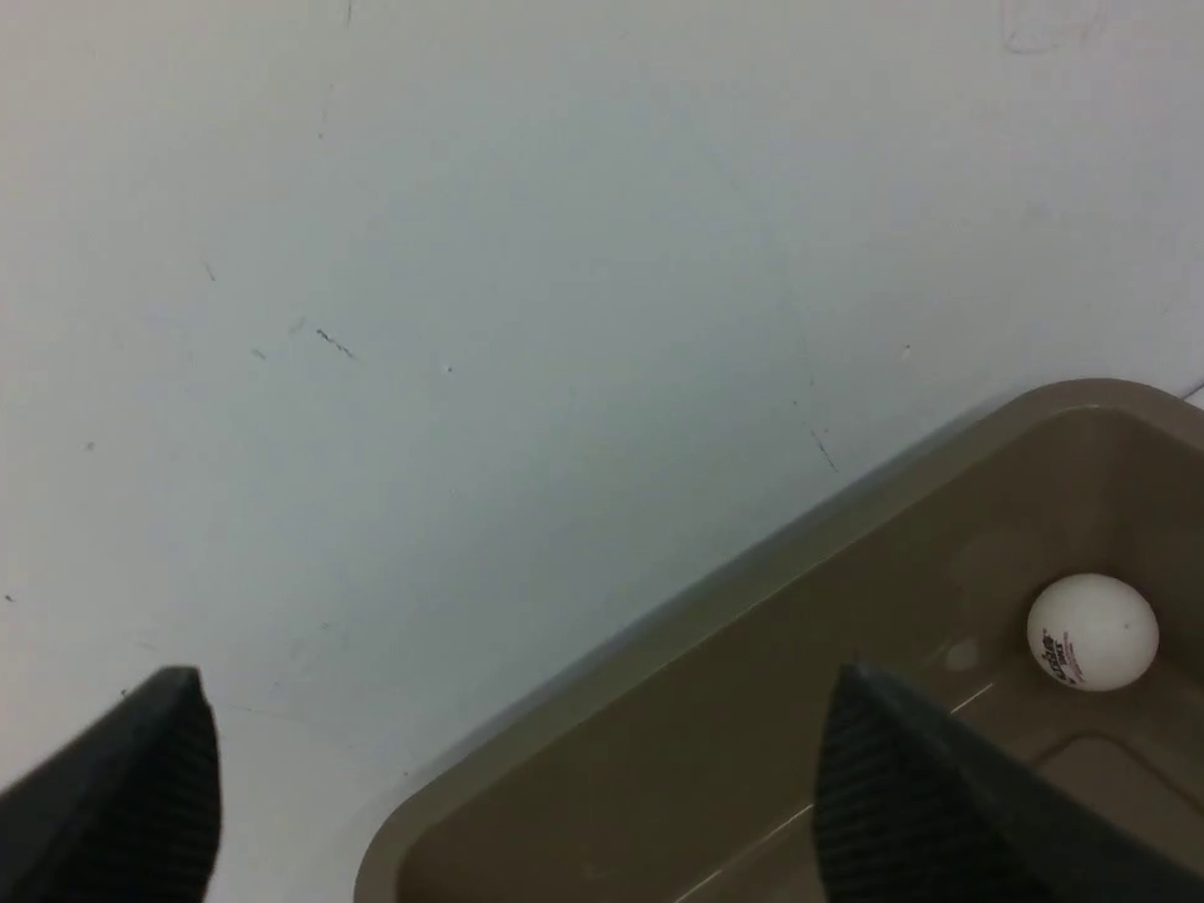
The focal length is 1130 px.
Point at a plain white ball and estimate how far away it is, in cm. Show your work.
Pixel: (1094, 625)
Edge pixels: (1093, 573), (1093, 690)
Size in the image = 690 − 573 = 117 px
True size ≈ 4.0 cm
Depth = focal length × true size ÷ size in the image = 1130 × 4.0 ÷ 117 = 38.6 cm
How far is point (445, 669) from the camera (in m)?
0.375
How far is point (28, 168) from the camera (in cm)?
25.1
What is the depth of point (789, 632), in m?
0.372
